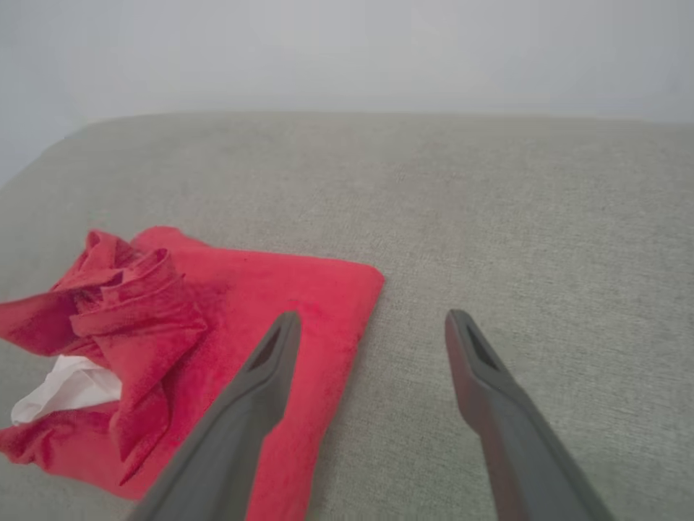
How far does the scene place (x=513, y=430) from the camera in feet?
0.218

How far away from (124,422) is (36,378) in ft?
0.585

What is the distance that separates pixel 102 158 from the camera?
0.478 m

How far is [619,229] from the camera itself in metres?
0.223

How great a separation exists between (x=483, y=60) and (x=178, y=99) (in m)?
0.558

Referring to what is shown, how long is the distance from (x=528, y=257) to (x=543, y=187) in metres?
0.072

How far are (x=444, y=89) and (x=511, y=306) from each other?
40.0 cm

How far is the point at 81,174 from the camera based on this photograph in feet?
1.512

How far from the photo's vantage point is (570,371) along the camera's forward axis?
0.179 m

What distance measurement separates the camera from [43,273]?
34.4 centimetres

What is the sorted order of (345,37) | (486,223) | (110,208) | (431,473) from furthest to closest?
(345,37), (110,208), (486,223), (431,473)

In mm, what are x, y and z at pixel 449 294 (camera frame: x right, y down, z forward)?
(64, 21, 221)

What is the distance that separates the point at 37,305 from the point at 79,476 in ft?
0.336

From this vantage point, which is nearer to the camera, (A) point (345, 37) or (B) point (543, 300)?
(B) point (543, 300)

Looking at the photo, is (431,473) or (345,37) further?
(345,37)

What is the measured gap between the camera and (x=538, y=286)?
210 mm

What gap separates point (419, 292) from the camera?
22.6cm

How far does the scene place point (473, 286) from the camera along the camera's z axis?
8.67 inches

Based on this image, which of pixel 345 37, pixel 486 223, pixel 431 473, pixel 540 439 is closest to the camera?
pixel 540 439

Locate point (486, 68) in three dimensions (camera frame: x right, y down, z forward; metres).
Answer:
(0.184, -0.252, 0.456)

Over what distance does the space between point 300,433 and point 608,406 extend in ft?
0.490

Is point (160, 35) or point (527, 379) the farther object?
point (160, 35)

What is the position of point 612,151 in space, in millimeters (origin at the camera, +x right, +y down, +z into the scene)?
(214, -88, 274)
